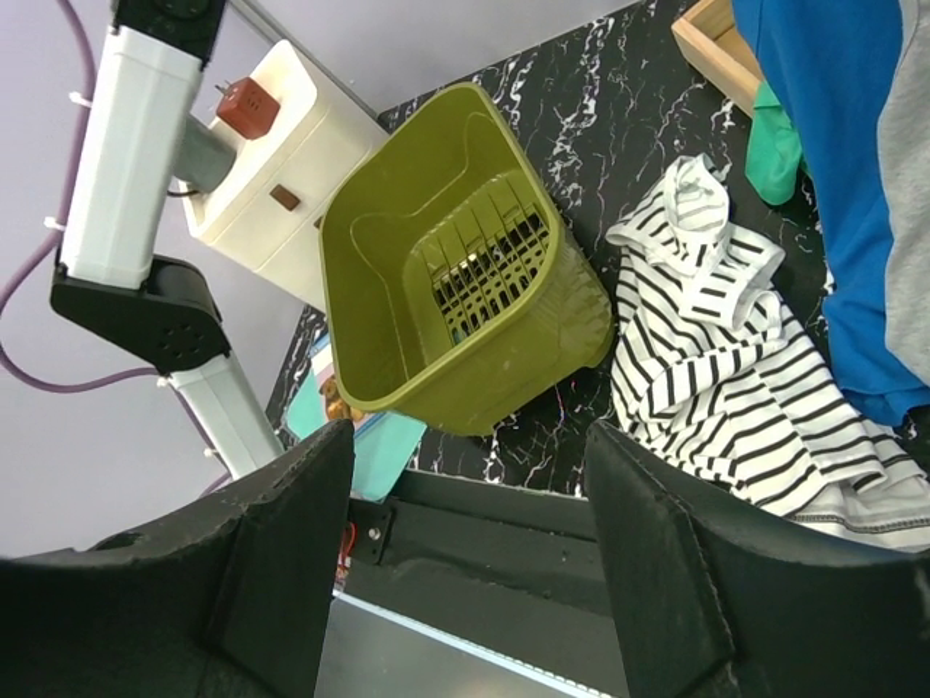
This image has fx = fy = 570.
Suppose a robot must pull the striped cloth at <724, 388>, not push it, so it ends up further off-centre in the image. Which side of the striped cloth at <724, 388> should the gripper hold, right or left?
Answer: right
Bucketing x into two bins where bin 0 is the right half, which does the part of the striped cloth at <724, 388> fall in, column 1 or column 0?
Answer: column 0
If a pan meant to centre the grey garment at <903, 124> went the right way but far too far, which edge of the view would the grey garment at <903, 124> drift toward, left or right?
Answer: left
